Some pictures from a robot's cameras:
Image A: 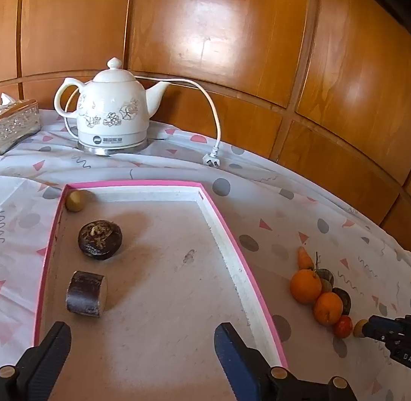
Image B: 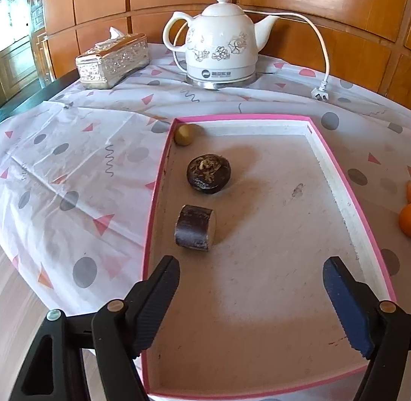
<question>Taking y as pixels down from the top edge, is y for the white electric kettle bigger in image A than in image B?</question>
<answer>yes</answer>
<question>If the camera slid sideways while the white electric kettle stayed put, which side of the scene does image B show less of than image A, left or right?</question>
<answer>right</answer>
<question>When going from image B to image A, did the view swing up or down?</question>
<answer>up</answer>
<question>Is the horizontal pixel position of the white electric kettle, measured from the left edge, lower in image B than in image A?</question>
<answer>no</answer>
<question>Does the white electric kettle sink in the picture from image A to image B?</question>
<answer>no</answer>
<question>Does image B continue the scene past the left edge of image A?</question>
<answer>yes</answer>
